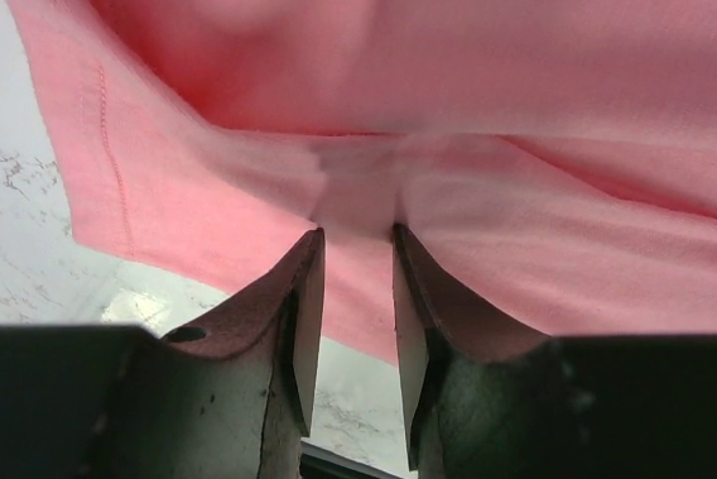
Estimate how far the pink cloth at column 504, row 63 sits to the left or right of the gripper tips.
3.1 cm right
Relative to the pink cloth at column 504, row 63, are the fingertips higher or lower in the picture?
lower
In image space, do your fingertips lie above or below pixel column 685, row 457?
above
